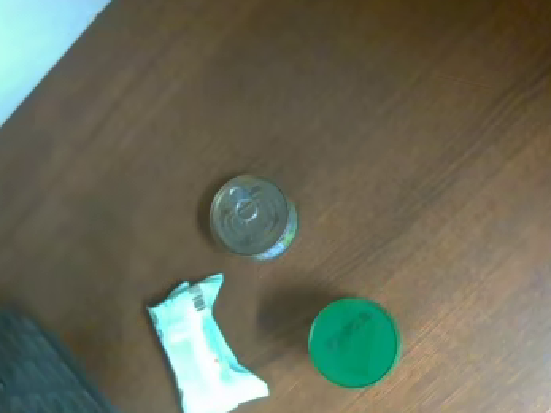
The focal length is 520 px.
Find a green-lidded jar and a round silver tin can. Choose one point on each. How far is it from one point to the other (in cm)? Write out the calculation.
Green-lidded jar: at (351, 342), depth ≈ 37.5 cm
Round silver tin can: at (254, 220), depth ≈ 46.3 cm
Offset in the image plane ≈ 12.2 cm
Depth offset = 46.3 - 37.5 = 8.8 cm
Distance = √(offset in the image plane² + depth offset²) = √(12.2² + 8.8²) = 15.0 cm
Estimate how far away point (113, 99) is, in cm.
55.9
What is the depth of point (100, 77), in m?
0.57
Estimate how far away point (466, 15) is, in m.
0.47
